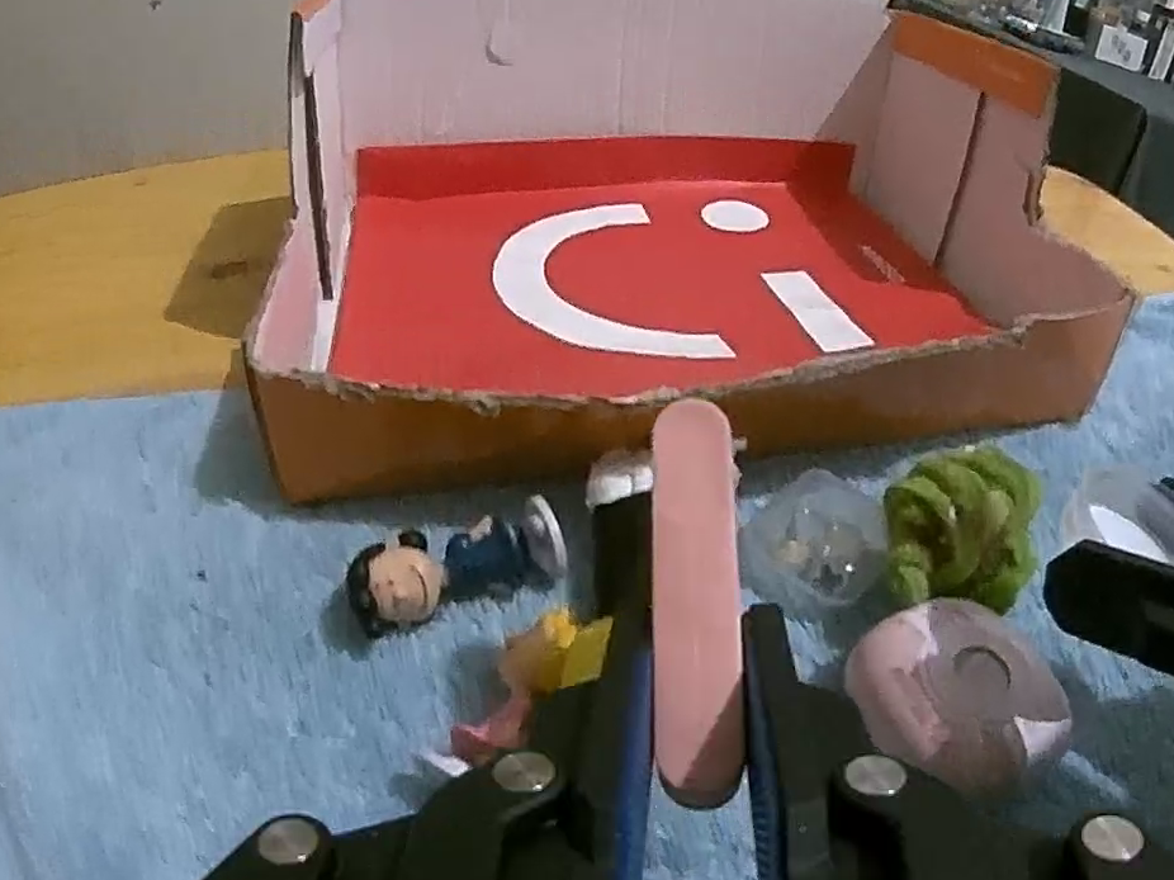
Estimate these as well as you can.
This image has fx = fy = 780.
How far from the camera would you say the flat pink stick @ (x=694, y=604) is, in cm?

11.0 cm

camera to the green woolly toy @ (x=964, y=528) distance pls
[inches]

6.8 in

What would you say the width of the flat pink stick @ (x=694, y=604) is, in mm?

13 mm

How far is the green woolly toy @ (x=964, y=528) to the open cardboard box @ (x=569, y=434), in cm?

9.7 cm

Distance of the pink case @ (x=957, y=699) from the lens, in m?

0.146 m

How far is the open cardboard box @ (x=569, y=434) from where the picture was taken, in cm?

18.7 cm

